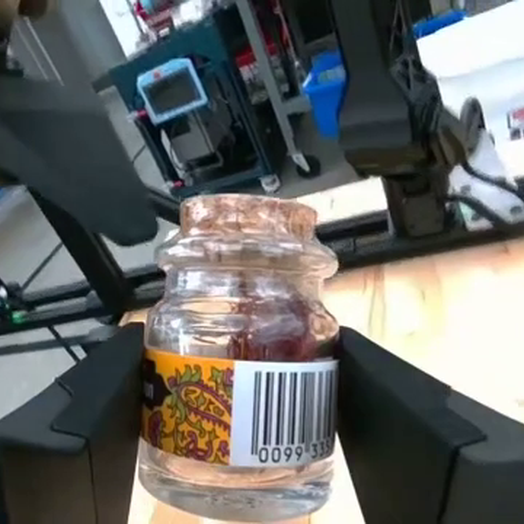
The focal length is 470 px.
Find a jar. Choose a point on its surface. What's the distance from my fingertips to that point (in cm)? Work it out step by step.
Where the fingertips would meet: pixel (239, 346), depth: about 10.9 cm
Jar: pixel (242, 328), depth: about 8.2 cm
Ahead = object depth - fingertip depth = 8.2 - 10.9 = -2.7 cm
Right of the fingertips: about -0.2 cm
Down from the fingertips: about -0.8 cm
Distance = sqrt(ahead^2 + right^2 + down^2) = sqrt((-2.7)^2 + (-0.2)^2 + (-0.8)^2) = 2.8 cm
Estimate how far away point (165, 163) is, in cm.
271.2
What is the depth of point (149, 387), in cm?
8.7
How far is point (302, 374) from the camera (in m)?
0.08
